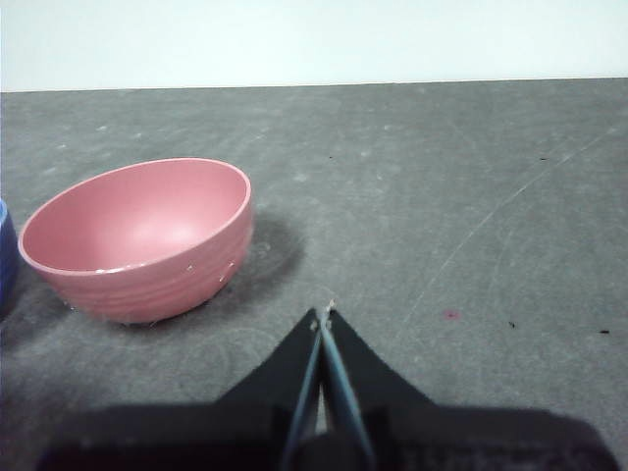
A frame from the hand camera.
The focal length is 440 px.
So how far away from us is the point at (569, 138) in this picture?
about 19.5 inches

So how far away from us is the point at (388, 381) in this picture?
about 3.5 inches

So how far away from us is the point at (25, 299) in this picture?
about 13.5 inches

